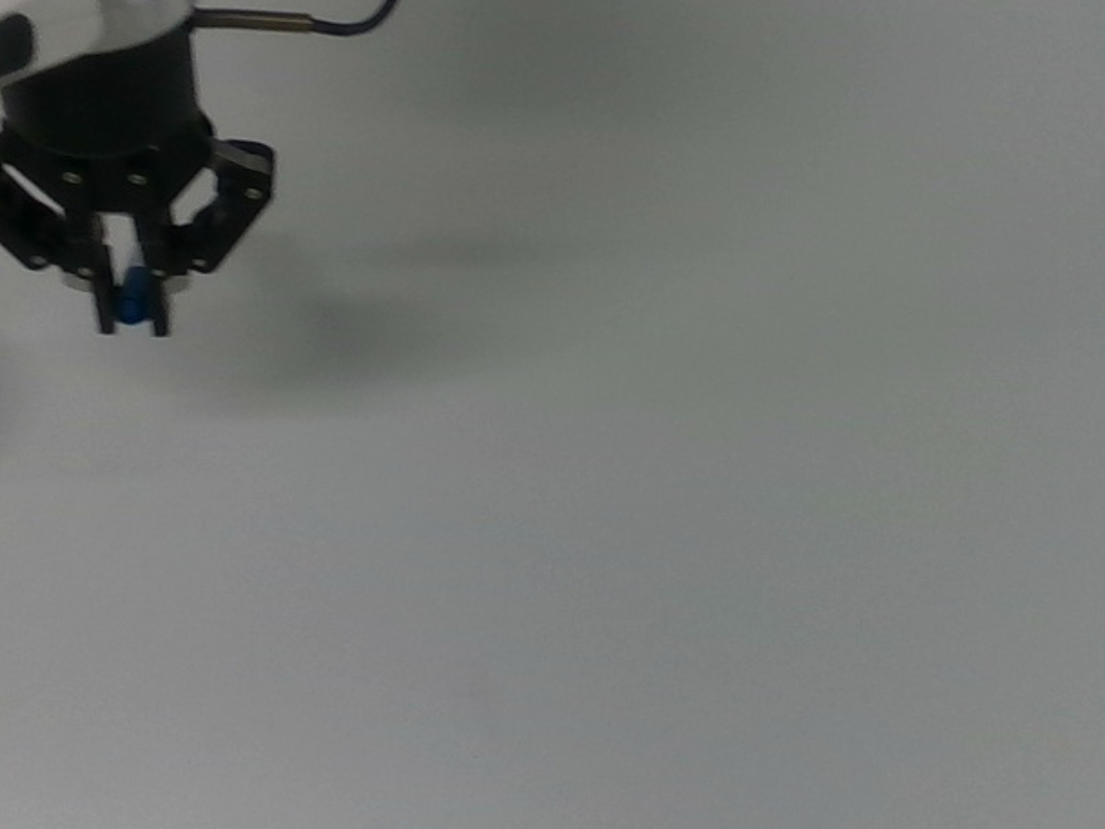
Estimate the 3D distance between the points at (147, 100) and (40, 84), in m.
0.04
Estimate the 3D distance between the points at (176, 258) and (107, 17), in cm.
15.7
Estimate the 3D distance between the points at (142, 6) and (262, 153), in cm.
11.7
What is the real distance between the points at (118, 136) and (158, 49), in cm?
3.7
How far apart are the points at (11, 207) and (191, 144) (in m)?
0.09
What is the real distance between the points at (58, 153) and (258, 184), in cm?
8.3
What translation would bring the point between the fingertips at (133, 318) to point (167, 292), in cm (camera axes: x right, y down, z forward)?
2.0, -1.1, -2.0
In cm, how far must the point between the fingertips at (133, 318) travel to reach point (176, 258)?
5.3
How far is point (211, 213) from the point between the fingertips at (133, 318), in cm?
7.2
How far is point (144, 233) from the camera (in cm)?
66.5
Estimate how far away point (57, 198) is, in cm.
64.6
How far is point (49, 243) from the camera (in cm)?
68.1
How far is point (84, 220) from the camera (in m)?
0.66
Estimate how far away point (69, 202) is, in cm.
64.8
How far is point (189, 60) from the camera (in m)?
0.62
